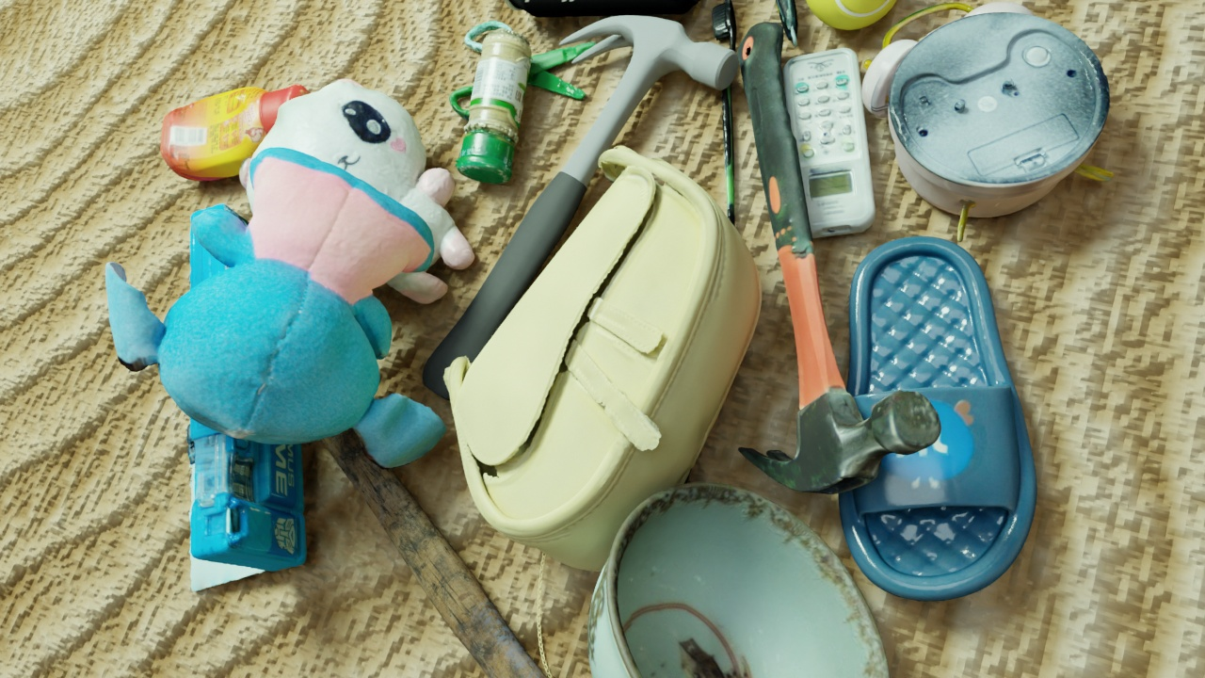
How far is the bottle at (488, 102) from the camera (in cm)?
64.5
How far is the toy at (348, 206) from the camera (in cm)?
63.7
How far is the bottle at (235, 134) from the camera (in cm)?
72.3
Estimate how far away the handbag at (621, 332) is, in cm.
51.2
